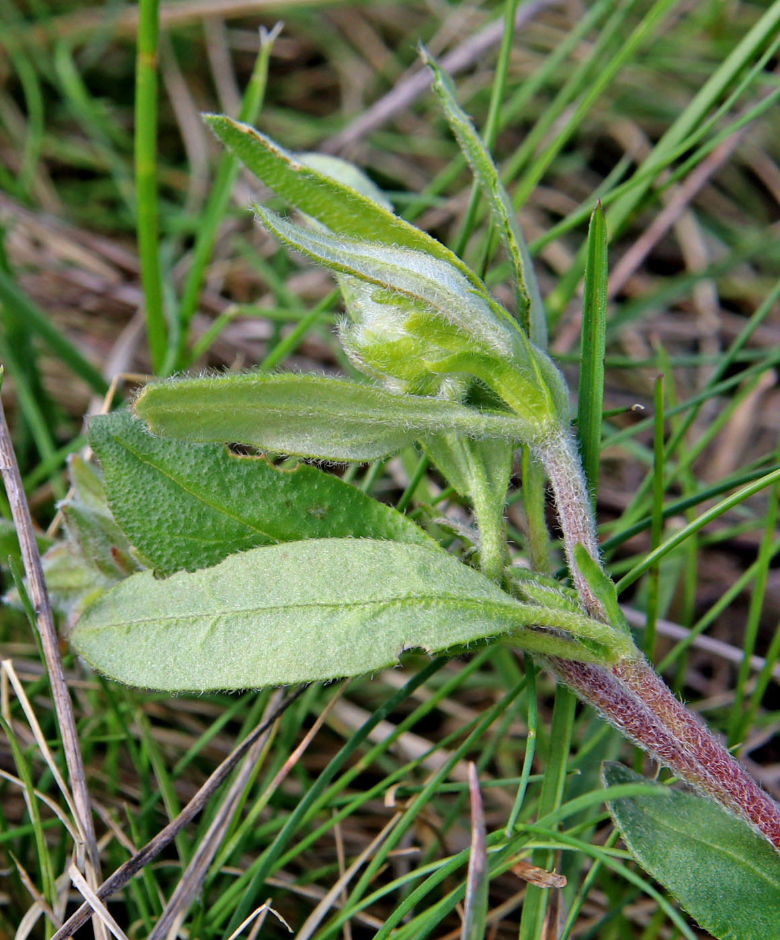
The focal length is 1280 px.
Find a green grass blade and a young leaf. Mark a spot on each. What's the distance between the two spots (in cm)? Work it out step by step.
Green grass blade: at (594, 350), depth ≈ 12.1 cm
Young leaf: at (308, 618), depth ≈ 11.0 cm
Offset in the image plane ≈ 3.5 cm
Depth offset = 12.1 - 11.0 = 1.1 cm
Straight-line distance = √(offset in the image plane² + depth offset²) = √(3.5² + 1.1²) = 3.7 cm
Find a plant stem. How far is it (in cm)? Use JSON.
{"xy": [572, 510], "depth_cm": 11.7}
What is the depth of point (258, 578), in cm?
11.3
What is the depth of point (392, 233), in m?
0.117
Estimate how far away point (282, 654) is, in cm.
10.8
